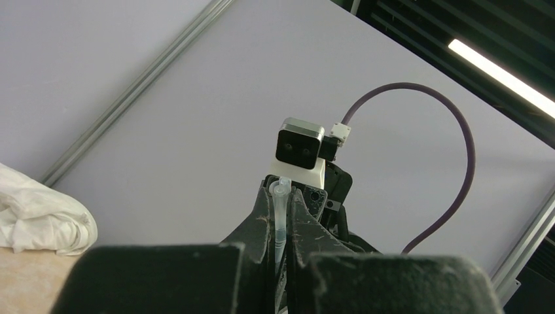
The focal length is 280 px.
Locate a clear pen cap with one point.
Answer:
(281,212)

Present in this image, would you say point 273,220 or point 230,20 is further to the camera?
point 230,20

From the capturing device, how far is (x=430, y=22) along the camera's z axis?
2061 millimetres

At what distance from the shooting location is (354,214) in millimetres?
727

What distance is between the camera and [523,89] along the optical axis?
1900 mm

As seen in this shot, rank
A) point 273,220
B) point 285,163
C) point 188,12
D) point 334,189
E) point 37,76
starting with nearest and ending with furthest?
point 273,220
point 285,163
point 334,189
point 37,76
point 188,12

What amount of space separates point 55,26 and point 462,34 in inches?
90.42

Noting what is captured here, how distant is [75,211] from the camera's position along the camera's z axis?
61.1 centimetres

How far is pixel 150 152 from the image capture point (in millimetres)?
780

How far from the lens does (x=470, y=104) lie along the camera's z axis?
0.761 metres

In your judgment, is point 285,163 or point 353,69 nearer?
point 285,163

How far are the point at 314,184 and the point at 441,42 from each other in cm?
230.9

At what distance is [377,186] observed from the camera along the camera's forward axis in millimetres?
737

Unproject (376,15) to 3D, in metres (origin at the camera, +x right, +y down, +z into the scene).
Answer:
(0.763, -1.145, 2.268)

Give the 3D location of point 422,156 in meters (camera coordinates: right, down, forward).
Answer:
(0.371, -0.001, 0.745)

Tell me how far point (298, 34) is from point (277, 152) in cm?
65.1

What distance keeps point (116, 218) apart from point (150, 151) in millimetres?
199

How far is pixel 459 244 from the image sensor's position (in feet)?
2.312
